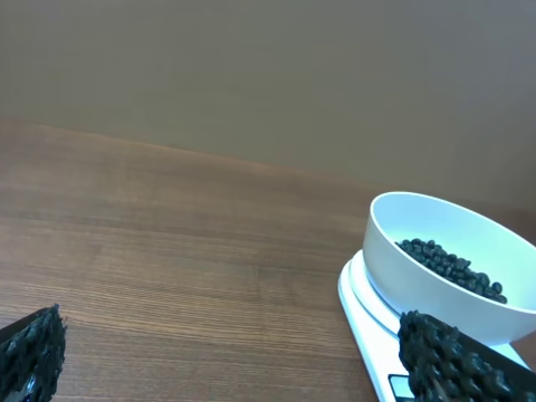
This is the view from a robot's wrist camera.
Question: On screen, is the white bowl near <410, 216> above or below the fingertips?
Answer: above

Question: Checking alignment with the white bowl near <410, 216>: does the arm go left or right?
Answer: right

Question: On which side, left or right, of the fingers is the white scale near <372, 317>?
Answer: right

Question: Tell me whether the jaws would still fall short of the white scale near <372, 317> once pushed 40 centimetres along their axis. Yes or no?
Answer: no

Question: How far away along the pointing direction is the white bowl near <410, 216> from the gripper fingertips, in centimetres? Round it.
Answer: around 27 centimetres

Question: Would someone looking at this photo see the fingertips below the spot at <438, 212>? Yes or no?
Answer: yes

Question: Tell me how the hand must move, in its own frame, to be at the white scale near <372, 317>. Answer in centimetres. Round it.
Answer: 12 centimetres right, 16 centimetres down, 17 centimetres forward

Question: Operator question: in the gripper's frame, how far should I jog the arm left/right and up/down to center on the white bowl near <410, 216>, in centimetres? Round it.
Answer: 18 centimetres right, 11 centimetres down

